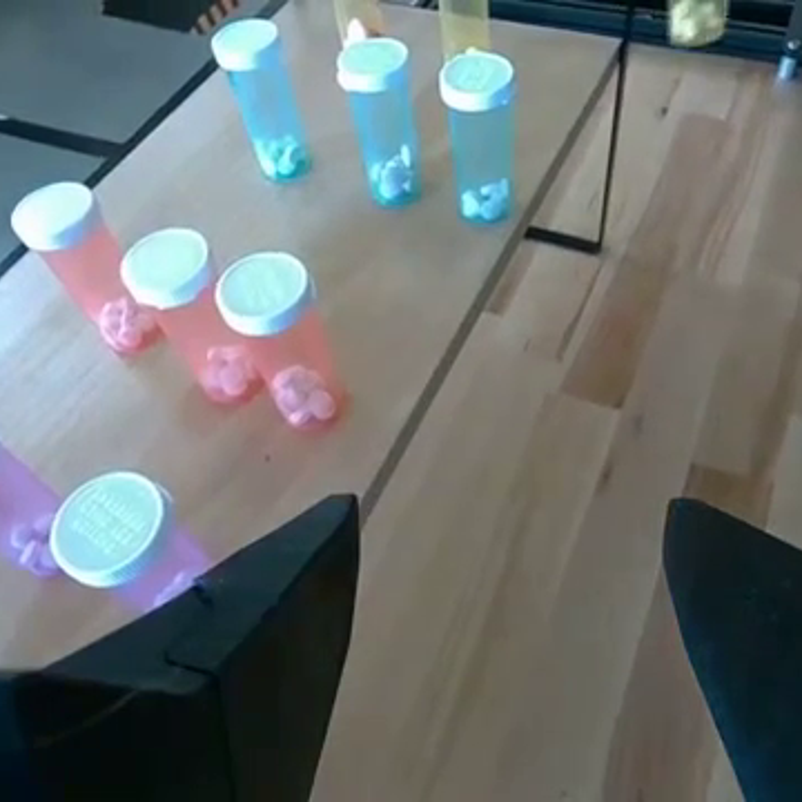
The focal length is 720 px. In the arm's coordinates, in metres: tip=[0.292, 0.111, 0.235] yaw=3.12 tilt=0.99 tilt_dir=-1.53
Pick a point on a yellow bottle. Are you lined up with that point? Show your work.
Yellow bottle: at (460, 34)
Spot straight below the gripper: (539, 791)
Gap right in the picture: about -0.019 m
Gap up in the picture: about 0.326 m
Picture right, in the arm's axes = (cos(yaw), sin(yaw)) = (cos(3.12), sin(3.12)) = (-1.000, 0.022)
Picture up, in the arm's axes = (-sin(yaw), cos(yaw)) = (-0.022, -1.000)
Move = gap right * picture right + gap up * picture up = -0.019 * (-1.000, 0.022) + 0.326 * (-0.022, -1.000) = (0.012, -0.326) m
New position = tip + move = (0.292, 0.111) + (0.012, -0.326) = (0.304, -0.215) m
Distance to move = sqrt(0.012^2 + (-0.326)^2) = 0.326 m
Lined up (within 0.02 m)? 0.326 >= 0.02, so no
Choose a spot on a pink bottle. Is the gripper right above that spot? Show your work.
Pink bottle: at (59, 223)
Spot straight below the gripper: (539, 791)
Gap right in the picture: about -0.143 m
Gap up in the picture: about 0.134 m
Picture right, in the arm's axes = (cos(yaw), sin(yaw)) = (cos(3.12), sin(3.12)) = (-1.000, 0.022)
Picture up, in the arm's axes = (-sin(yaw), cos(yaw)) = (-0.022, -1.000)
Move = gap right * picture right + gap up * picture up = -0.143 * (-1.000, 0.022) + 0.134 * (-0.022, -1.000) = (0.140, -0.137) m
New position = tip + move = (0.292, 0.111) + (0.140, -0.137) = (0.432, -0.026) m
Distance to move = sqrt(0.140^2 + (-0.137)^2) = 0.196 m
Lined up (within 0.02 m)? 0.196 >= 0.02, so no
